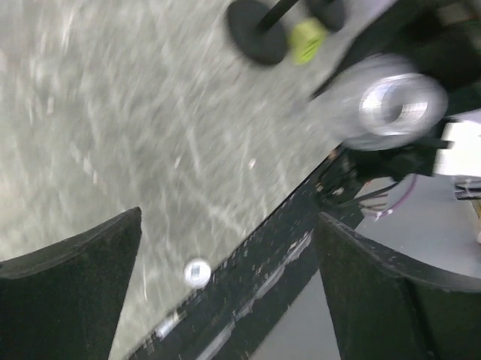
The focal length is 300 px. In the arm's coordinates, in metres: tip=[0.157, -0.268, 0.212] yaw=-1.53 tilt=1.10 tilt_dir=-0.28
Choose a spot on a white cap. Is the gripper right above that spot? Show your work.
White cap: pixel (198, 271)
Spot straight below the gripper: (138, 218)
Error right in the image ≈ 0.072 m
Error up in the image ≈ -0.063 m
Image right, in the arm's axes = (cos(yaw), sin(yaw)) = (cos(-1.53), sin(-1.53)) = (0.041, -0.999)
Image up, in the arm's axes = (-sin(yaw), cos(yaw)) = (0.999, 0.041)
Move = error right × image right + error up × image up = 0.072 × (0.041, -0.999) + (-0.063) × (0.999, 0.041) = (-0.060, -0.075) m
New position = tip + move = (0.157, -0.268) + (-0.060, -0.075) = (0.097, -0.343) m
Length of the move = √((-0.060)² + (-0.075)²) = 0.096 m
Lined up (within 0.02 m)? 0.096 ≥ 0.02, so no
